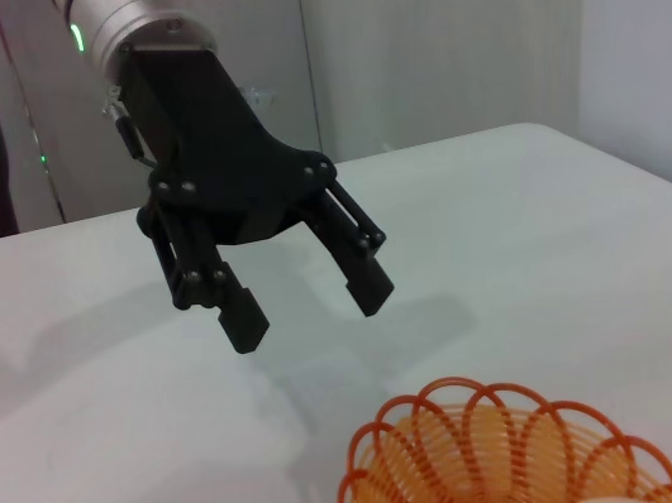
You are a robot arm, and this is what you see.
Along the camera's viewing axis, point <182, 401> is 474 millimetres out.
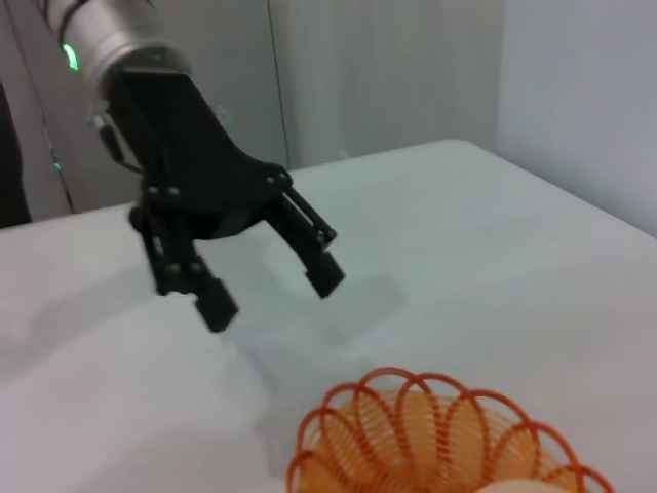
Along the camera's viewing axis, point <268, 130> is 2292 millimetres out.
